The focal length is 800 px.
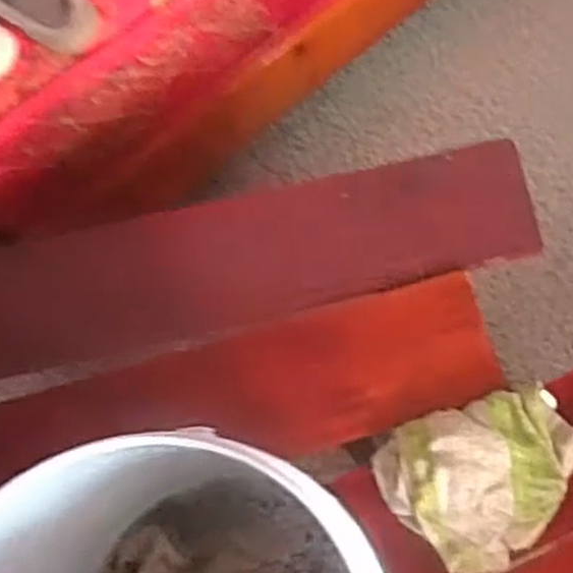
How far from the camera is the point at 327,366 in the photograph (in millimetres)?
915

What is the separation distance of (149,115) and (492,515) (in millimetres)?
751

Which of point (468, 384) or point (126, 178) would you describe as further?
point (126, 178)

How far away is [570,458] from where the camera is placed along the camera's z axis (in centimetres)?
79.6

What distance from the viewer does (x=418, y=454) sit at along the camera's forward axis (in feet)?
2.659

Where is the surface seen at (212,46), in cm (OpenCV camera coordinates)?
(-10.2, -34.8, 118.4)

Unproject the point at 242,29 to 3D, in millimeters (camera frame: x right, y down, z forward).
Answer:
(-60, -382, 1203)

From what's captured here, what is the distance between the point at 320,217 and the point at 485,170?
0.652 feet

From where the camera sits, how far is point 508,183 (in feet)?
2.900

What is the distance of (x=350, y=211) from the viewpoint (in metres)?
0.923

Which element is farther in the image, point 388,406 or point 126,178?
point 126,178

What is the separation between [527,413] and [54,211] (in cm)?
75.1

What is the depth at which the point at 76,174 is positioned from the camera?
1197mm

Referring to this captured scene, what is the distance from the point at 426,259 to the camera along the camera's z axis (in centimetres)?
90.8

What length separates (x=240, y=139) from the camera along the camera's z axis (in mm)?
1417

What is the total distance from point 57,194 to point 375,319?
55.0cm

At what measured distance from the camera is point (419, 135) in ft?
4.953

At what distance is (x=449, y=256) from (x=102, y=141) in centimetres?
54.7

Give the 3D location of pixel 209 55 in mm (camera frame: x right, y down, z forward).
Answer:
(-107, -336, 1189)

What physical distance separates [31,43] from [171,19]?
17.8 cm
